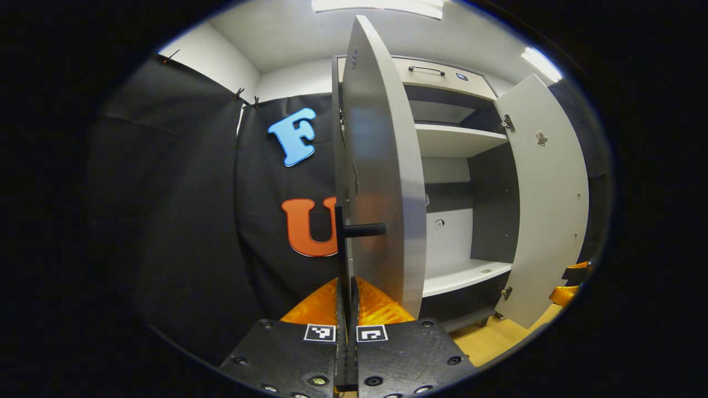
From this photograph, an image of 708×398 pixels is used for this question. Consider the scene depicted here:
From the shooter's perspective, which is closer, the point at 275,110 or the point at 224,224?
the point at 224,224

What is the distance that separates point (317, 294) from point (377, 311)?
4.4 cm

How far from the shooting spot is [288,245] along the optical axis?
25.97 inches

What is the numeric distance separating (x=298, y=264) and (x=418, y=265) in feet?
2.143

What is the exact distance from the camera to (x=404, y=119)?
111 mm

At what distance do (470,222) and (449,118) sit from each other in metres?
0.466

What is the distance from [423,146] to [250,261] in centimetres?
81.6

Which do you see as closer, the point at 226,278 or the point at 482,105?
the point at 482,105

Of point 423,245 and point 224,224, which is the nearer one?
point 423,245

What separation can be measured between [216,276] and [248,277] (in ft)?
0.561

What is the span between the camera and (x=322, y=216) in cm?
68.4

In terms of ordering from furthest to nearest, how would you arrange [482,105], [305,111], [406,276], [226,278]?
[305,111]
[226,278]
[482,105]
[406,276]

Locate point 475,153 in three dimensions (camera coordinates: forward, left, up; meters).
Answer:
(0.509, -0.446, 0.197)

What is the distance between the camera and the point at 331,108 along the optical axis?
73.2 centimetres

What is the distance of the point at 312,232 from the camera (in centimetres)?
67.6

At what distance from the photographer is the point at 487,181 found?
485mm

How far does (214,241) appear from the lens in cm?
48.0

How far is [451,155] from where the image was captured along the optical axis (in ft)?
1.830

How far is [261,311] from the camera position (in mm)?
578

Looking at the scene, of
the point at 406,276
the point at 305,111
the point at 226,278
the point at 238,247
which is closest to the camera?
the point at 406,276

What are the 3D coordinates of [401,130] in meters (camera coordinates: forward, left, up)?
(0.111, -0.034, 0.056)

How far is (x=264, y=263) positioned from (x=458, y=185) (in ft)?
2.850

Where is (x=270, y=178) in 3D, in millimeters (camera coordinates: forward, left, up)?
(689, 347, 113)
